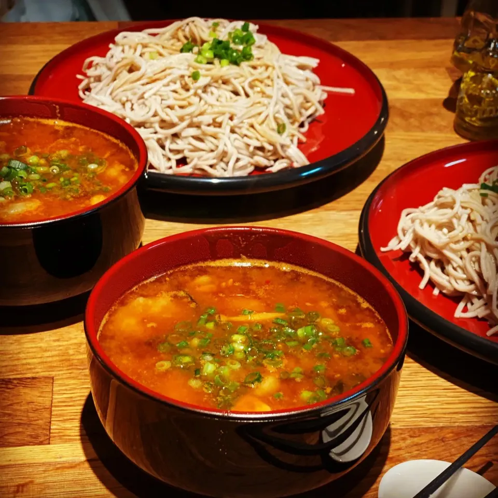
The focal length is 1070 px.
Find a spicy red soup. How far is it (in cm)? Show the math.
Pixel: (246, 336)
Endpoints: (100, 330), (391, 341)
Span in the image = sqrt((391 - 100)**2 + (341 - 330)**2) = 291 px
Real span ~ 13.5 cm
Depth = focal length * real span / span in the image = 1070 * 13.5 / 291 = 49.6 cm
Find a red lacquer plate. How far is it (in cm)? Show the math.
Pixel: (322, 135)
Endpoints: (32, 85), (385, 124)
Span in the image = sqrt((385 - 32)**2 + (124 - 85)**2) = 355 px
Real span ~ 24.5 cm
Depth = focal length * real span / span in the image = 1070 * 24.5 / 355 = 73.8 cm
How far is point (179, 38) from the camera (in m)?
0.798
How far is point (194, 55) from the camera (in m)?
0.766
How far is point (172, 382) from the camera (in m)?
0.476
